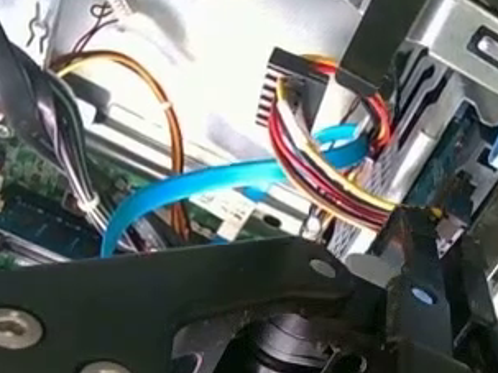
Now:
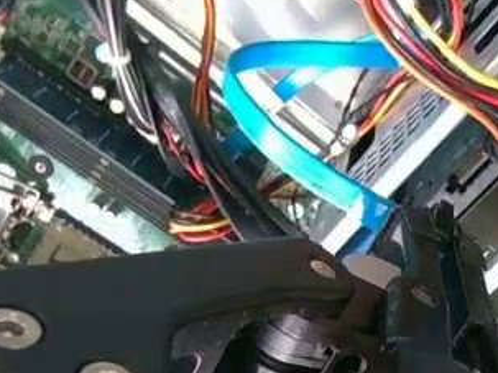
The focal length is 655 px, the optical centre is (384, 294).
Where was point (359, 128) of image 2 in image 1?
[321, 221]
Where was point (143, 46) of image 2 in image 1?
[112, 181]
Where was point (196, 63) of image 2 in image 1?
[172, 170]
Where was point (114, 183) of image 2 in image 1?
hidden
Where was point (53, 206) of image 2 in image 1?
hidden
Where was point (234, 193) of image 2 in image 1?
hidden
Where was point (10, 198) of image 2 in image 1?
hidden
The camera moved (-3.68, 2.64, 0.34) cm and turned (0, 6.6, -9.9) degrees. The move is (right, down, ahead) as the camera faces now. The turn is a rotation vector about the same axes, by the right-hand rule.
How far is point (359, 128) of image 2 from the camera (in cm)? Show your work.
Match in image 1: (321, 221)
Lens distortion: small
Corrected for the turn = (321, 221) rotated by (0, -6.6, 9.9) degrees = (258, 203)
Shift in x = 258 - 359 = -101 px
Pixels from centre = 258 - 384 = -126 px
Depth = (focal length * move right - pixels from centre * move ahead) / shift = (655 * (-3.68) - (-126) * 0.34) / (-101) = (-2410.4 - (-42.84)) / (-101) = -2367.56 / (-101) = 23.4 cm
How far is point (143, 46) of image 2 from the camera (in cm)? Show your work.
Match in image 1: (112, 181)
Lens distortion: small
Corrected for the turn = (112, 181) rotated by (0, -6.6, 9.9) degrees = (45, 120)
Shift in x = 45 - 143 = -98 px
Pixels from centre = 45 - 384 = -339 px
Depth = (focal length * move right - pixels from centre * move ahead) / shift = (655 * (-3.68) - (-339) * 0.34) / (-98) = (-2410.4 - (-115.26)) / (-98) = -2295.14 / (-98) = 23.4 cm
